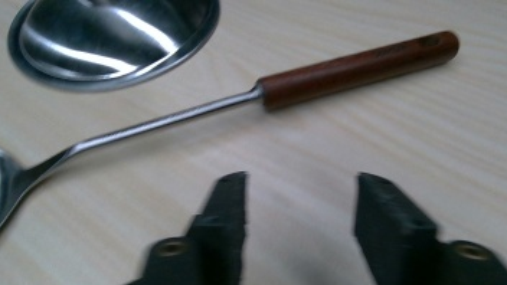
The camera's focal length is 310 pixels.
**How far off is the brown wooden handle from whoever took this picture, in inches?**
6.7

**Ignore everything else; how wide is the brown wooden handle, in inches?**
0.7

